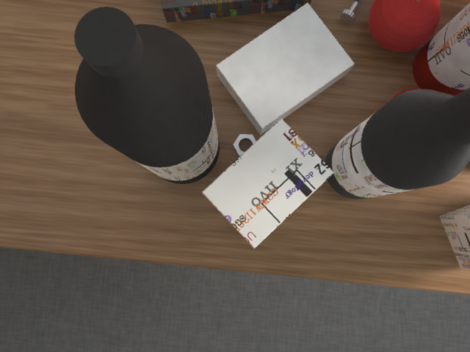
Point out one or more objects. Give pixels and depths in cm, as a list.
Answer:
- bottle (145, 95): 24.2 cm

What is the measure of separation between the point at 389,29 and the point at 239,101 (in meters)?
0.18

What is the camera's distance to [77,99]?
0.28 metres

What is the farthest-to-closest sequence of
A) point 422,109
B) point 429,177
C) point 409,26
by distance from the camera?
point 409,26 > point 429,177 > point 422,109

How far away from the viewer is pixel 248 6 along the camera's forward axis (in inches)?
20.20

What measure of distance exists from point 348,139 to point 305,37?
5.92 inches

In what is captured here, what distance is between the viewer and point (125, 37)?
0.21 m

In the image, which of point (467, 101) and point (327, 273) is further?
point (327, 273)

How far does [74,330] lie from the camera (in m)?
1.23

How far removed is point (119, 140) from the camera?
0.27 metres

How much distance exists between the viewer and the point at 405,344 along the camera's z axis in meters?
1.22

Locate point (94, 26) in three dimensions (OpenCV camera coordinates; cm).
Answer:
(-6.8, -7.3, 20.8)

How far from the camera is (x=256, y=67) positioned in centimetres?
49.0

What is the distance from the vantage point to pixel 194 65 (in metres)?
0.28

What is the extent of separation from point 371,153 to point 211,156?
165 mm

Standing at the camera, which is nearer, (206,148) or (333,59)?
(206,148)

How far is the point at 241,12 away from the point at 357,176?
10.23 inches

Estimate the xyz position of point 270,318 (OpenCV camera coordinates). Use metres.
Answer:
(0.102, 0.410, 1.229)
